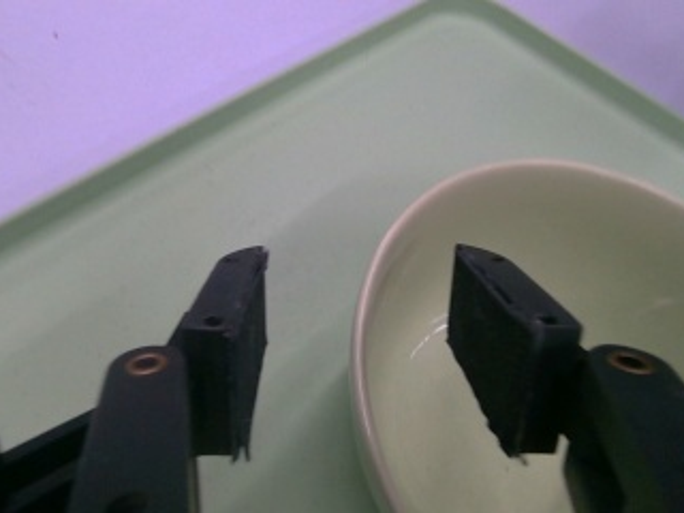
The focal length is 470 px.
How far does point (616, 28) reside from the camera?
0.31 metres

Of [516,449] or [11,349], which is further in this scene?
[11,349]

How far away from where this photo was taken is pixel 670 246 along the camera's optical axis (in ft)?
0.46

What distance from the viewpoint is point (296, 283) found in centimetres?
17.0

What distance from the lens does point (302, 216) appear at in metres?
0.18

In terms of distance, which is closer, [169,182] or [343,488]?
[343,488]

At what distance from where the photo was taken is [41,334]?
14.2cm

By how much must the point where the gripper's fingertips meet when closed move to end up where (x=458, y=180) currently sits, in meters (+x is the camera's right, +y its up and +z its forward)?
(0.029, 0.028, 0.012)

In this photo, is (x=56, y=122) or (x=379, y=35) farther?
(x=379, y=35)

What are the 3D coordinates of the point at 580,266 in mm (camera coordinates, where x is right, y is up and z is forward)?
(76, -3, 154)

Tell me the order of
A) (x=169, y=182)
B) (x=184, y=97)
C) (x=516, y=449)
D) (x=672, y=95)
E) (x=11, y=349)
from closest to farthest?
(x=516, y=449)
(x=11, y=349)
(x=169, y=182)
(x=184, y=97)
(x=672, y=95)

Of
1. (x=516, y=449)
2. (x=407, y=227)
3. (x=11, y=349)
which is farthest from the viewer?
(x=11, y=349)

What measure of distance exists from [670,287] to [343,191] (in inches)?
4.58

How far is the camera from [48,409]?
5.20 inches

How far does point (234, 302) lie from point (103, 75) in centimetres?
18.2

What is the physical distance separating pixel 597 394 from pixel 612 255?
0.10m

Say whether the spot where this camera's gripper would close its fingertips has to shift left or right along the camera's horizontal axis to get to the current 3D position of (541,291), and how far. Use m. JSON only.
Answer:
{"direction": "right", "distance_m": 0.033}

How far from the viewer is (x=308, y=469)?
0.14 metres

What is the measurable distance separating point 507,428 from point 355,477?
7.5 cm

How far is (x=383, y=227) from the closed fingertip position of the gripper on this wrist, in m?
0.08

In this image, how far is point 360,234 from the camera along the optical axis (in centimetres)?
18.7

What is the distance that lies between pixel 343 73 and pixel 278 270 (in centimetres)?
11.8

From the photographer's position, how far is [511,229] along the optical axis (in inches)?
5.81

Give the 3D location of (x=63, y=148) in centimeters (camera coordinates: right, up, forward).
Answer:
(-11.4, 4.4, 18.2)

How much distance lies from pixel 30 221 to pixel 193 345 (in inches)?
4.83

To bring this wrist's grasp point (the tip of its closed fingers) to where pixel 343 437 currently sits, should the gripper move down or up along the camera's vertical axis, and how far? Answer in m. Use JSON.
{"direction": "down", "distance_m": 0.049}

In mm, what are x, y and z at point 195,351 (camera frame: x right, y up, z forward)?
(-22, -15, 70)
